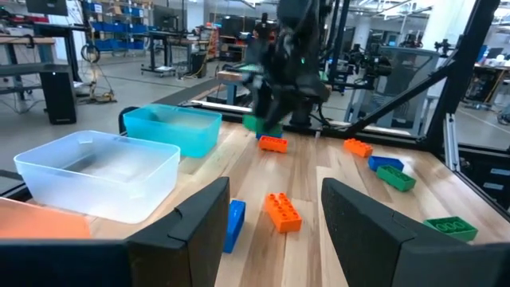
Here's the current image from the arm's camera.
To bring the blue block at (237, 206) into the middle of the view after focusing on the green block at (452, 226), should I tell the operator to pan left or right?
left

Would a sideways shift to the camera's left take the gripper toward or away from the green block at (452, 226)?
away from

